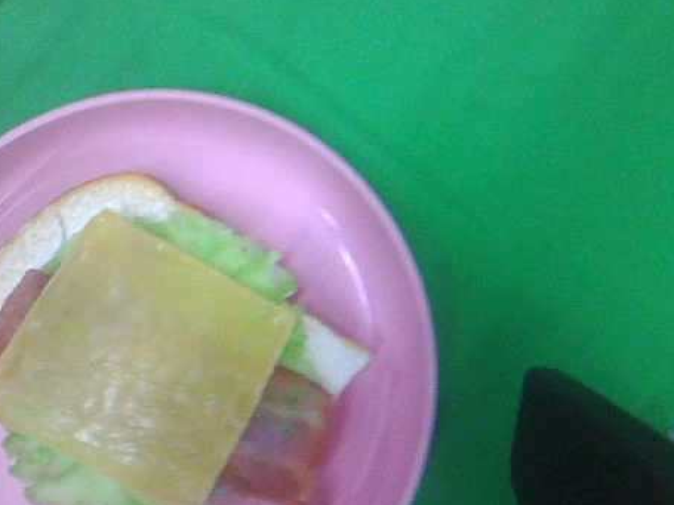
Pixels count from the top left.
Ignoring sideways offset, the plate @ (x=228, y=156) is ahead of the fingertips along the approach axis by 19.3 cm.
